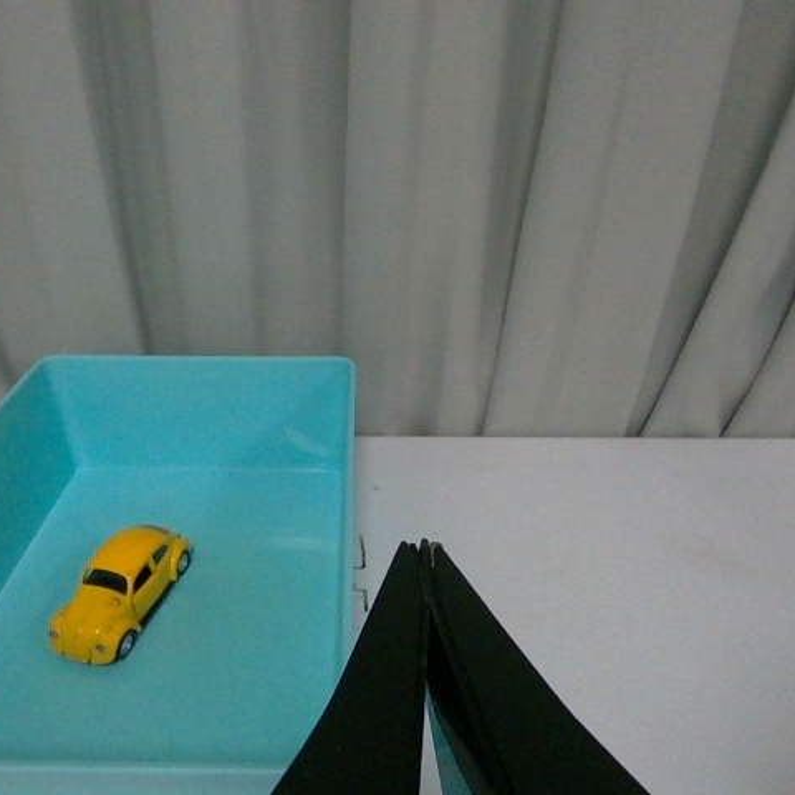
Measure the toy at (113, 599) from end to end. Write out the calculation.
True span ≈ 9.0 cm
Edge pixels: (74, 658), (162, 529)
Span in pixels = √((162 - 74)² + (658 - 529)²) = 156 px
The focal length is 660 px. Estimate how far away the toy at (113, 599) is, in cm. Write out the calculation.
Distance from the camera = focal length · true span / span in pixels = 660 · 9.0 / 156 = 38.1 cm
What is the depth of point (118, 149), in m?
0.466
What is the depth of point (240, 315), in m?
0.530
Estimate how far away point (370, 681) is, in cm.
7.0
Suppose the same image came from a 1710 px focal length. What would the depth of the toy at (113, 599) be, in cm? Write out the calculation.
Distance from the camera = focal length · true span / span in pixels = 1710 · 9.0 / 156 = 98.7 cm
